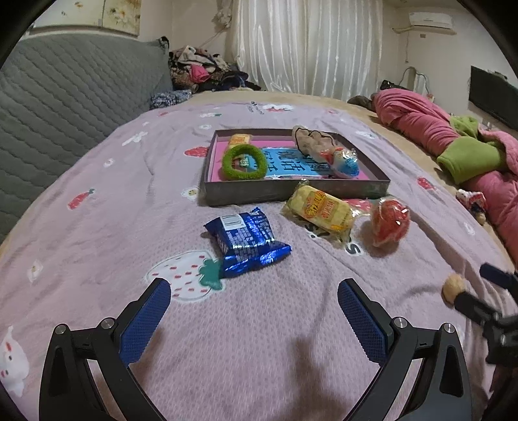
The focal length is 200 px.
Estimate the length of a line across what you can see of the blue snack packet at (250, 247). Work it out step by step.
Physical size: about 6.1 cm
Endpoints: (239, 213), (258, 269)
Apparent size = sqrt((258 - 239)^2 + (269 - 213)^2) = 59 px
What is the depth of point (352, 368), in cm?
10.5
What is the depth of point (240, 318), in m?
0.147
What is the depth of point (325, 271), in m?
0.182
